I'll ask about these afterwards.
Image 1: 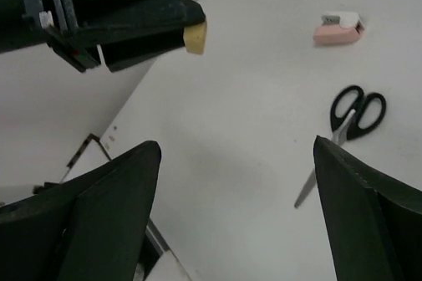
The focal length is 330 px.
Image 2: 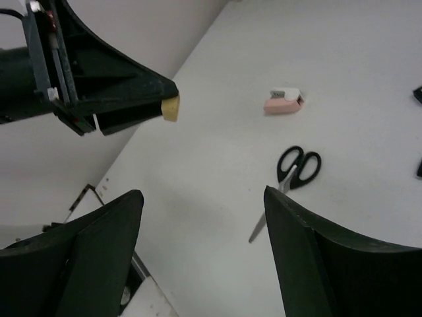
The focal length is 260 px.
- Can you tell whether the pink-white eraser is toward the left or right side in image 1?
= right
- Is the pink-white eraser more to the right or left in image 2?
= right
